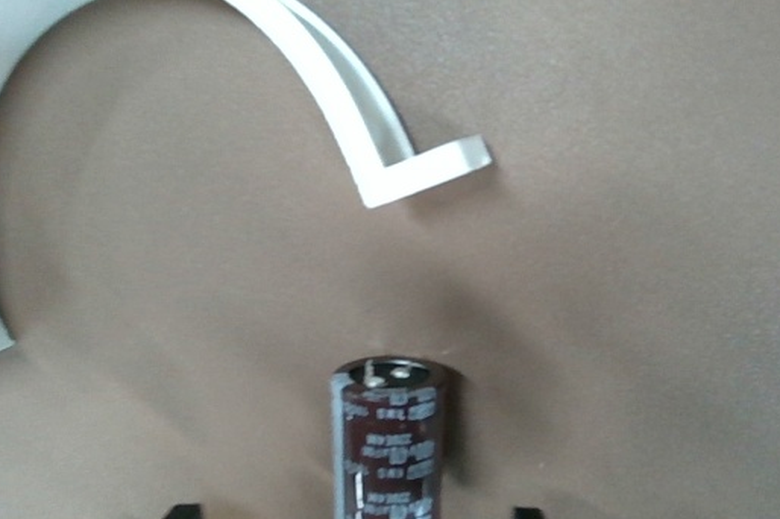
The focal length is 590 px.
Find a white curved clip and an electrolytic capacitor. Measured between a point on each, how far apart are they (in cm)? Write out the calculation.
White curved clip: pixel (22, 28), depth ≈ 16.4 cm
Electrolytic capacitor: pixel (392, 452), depth ≈ 14.7 cm
Gap in the image plane ≈ 15.5 cm
Depth gap = 16.4 - 14.7 = 1.7 cm
Distance = sqrt(gap in the image plane^2 + depth gap^2) = sqrt(15.5^2 + 1.7^2) = 15.6 cm
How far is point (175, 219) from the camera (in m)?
0.177
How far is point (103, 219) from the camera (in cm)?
18.3
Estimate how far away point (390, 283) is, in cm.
16.5
